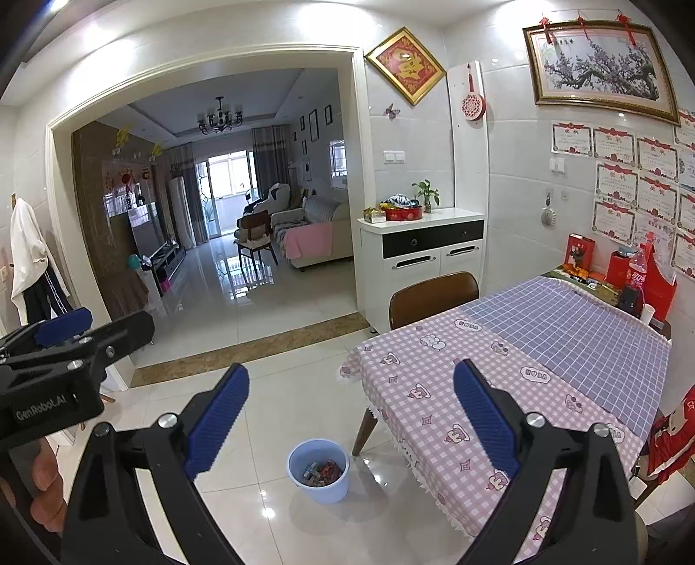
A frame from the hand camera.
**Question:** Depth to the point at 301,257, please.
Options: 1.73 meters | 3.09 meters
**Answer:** 3.09 meters

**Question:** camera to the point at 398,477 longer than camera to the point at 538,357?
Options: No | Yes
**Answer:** Yes

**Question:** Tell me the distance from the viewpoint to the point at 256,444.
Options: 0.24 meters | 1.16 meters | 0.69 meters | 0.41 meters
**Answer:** 1.16 meters

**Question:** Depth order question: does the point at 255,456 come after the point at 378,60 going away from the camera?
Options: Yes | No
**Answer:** No

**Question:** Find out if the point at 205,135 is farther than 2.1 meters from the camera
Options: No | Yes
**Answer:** Yes

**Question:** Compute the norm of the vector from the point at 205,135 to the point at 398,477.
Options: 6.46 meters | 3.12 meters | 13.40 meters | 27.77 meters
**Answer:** 6.46 meters

